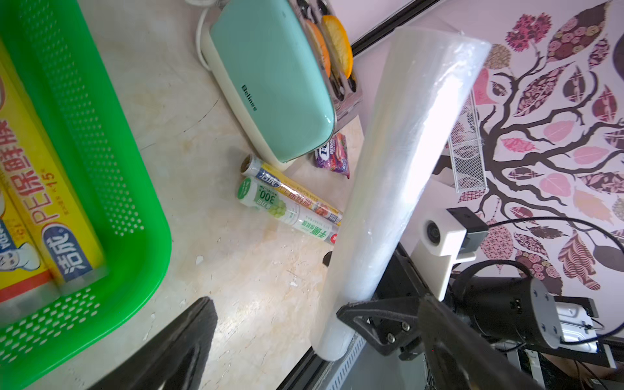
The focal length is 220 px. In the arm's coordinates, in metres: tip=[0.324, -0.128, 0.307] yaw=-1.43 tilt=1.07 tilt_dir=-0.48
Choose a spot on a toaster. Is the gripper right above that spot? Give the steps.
Toaster: at (269, 84)
Spot straight below the gripper: (151, 280)
Error right in the picture ≈ 0.083 m
Error up in the picture ≈ 0.279 m
Picture right, in the arm's axes = (cos(yaw), sin(yaw)) = (cos(-1.43), sin(-1.43)) = (0.140, -0.990)
Picture up, in the arm's axes = (-sin(yaw), cos(yaw)) = (0.990, 0.140)
Move = error right × picture right + error up × picture up = 0.083 × (0.140, -0.990) + 0.279 × (0.990, 0.140) = (0.288, -0.043) m
Target = tip + move = (0.324, -0.128) + (0.288, -0.043) = (0.612, -0.171) m
Distance to move = √(0.288² + (-0.043)²) = 0.291 m
Lined up (within 0.02 m)? 0.291 ≥ 0.02, so no
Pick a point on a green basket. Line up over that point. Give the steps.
Green basket: at (111, 175)
Spot straight below the gripper: (151, 280)
Error right in the picture ≈ -0.068 m
Error up in the picture ≈ 0.100 m
Picture right, in the arm's axes = (cos(yaw), sin(yaw)) = (cos(-1.43), sin(-1.43)) = (0.140, -0.990)
Picture up, in the arm's axes = (-sin(yaw), cos(yaw)) = (0.990, 0.140)
Move = error right × picture right + error up × picture up = -0.068 × (0.140, -0.990) + 0.100 × (0.990, 0.140) = (0.089, 0.081) m
Target = tip + move = (0.324, -0.128) + (0.089, 0.081) = (0.413, -0.047) m
Distance to move = √(0.089² + 0.081²) = 0.120 m
Lined up before moving (within 0.02 m)? 0.120 ≥ 0.02, so no
